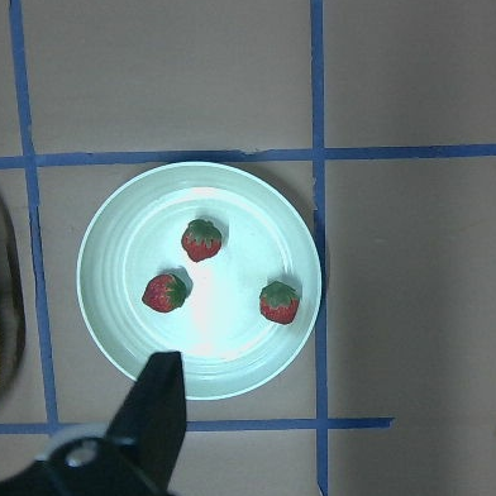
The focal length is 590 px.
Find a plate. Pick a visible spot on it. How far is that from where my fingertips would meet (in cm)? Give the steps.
Where the fingertips would meet: at (360, 367), depth ≈ 15.9 cm
Plate: at (219, 359), depth ≈ 50.8 cm
Ahead = object depth - fingertip depth = 50.8 - 15.9 = 34.9 cm
Right of the fingertips ≈ -9.5 cm
Down from the fingertips ≈ 7.8 cm
Straight-line distance = √(ahead² + right² + down²) = √(34.9² + (-9.5)² + 7.8²) = 37.0 cm
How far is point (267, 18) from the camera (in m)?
0.47
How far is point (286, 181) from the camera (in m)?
0.49
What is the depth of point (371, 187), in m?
0.49
